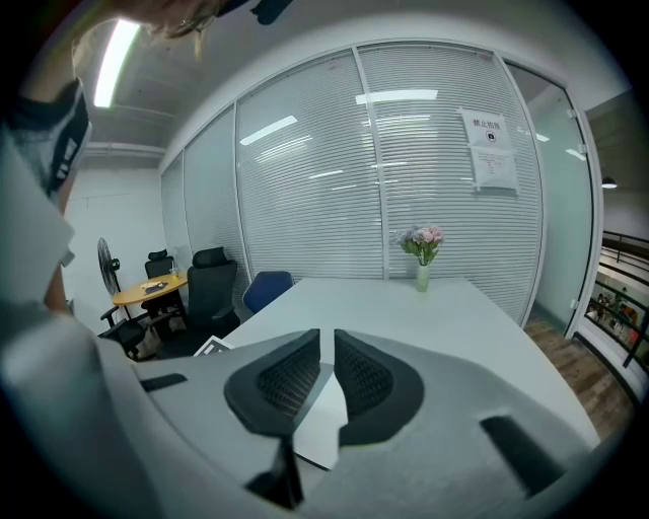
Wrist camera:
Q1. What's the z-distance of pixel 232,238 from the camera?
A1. ~1.254 metres

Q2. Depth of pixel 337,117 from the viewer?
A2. ~0.756 metres

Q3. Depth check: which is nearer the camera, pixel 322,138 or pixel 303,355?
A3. pixel 303,355

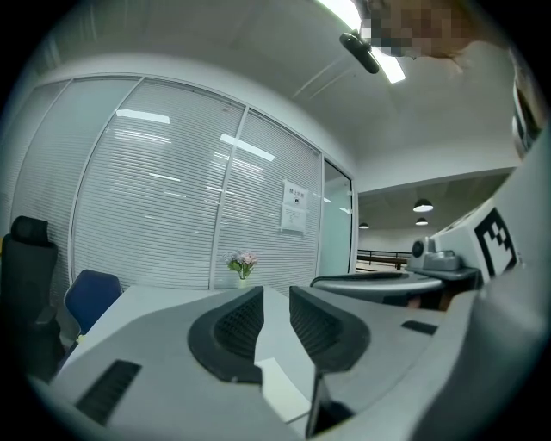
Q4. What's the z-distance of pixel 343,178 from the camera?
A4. ~2.005 metres

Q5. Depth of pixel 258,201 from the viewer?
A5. ~1.061 metres

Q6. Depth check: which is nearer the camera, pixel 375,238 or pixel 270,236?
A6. pixel 270,236

